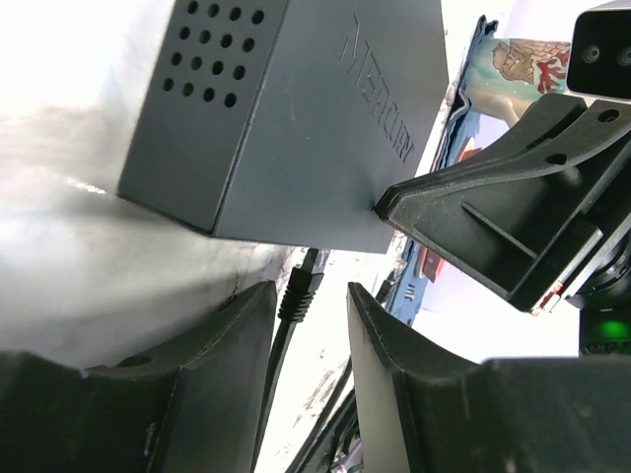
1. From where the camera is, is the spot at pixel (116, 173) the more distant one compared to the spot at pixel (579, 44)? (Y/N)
N.
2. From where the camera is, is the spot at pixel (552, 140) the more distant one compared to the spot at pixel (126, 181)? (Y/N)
Y.
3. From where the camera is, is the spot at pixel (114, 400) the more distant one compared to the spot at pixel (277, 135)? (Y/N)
N.
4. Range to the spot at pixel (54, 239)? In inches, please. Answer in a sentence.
The picture puts the spot at pixel (54, 239) at a depth of 2.7 inches.
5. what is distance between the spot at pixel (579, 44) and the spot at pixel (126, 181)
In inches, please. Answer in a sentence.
The real-world distance between the spot at pixel (579, 44) and the spot at pixel (126, 181) is approximately 9.4 inches.
